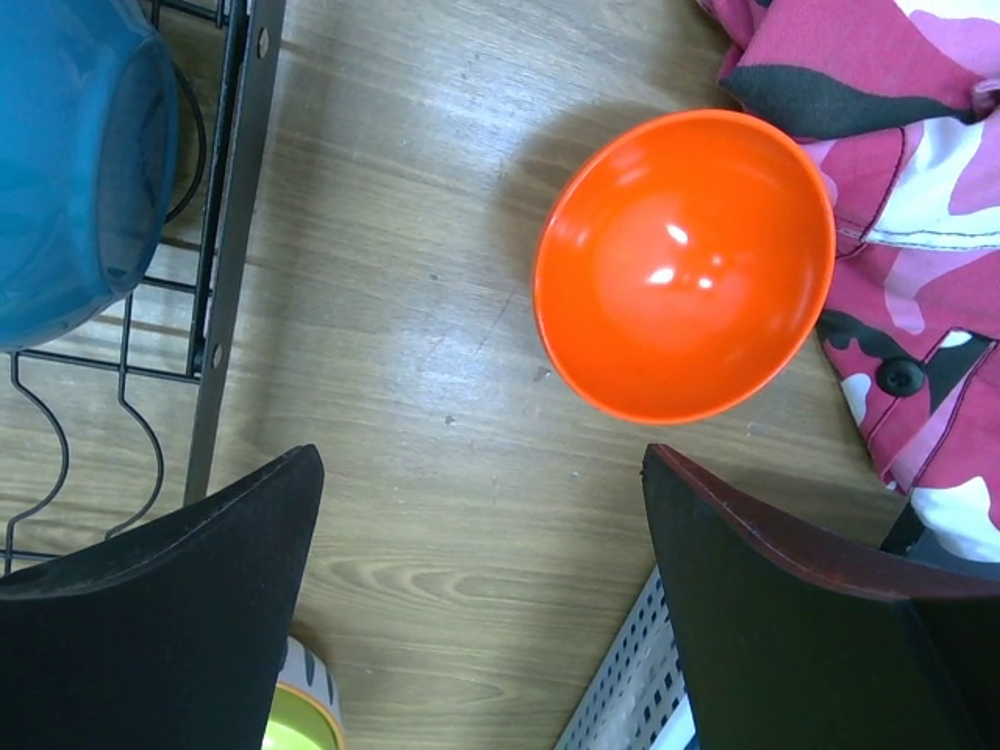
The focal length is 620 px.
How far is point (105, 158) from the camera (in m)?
0.140
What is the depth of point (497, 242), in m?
0.256
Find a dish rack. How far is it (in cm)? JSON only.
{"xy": [213, 24], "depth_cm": 20.8}
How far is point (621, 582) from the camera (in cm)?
34.3
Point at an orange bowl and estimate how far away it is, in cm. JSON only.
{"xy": [685, 261], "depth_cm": 24.0}
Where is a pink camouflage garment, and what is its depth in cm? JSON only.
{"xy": [883, 86], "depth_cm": 20.3}
